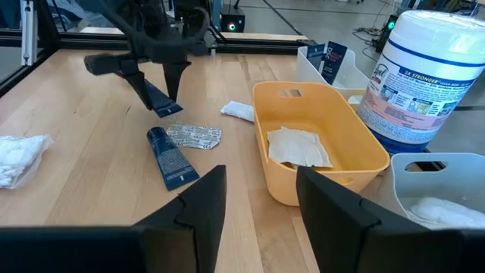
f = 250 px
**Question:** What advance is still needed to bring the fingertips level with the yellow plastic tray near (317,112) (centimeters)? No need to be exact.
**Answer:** 33 cm

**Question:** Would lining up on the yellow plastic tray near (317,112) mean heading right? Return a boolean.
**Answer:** true

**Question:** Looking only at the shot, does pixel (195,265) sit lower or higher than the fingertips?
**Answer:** lower

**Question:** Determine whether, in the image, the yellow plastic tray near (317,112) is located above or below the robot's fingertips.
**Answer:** above

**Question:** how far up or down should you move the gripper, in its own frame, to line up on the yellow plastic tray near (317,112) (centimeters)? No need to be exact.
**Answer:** 6 cm down

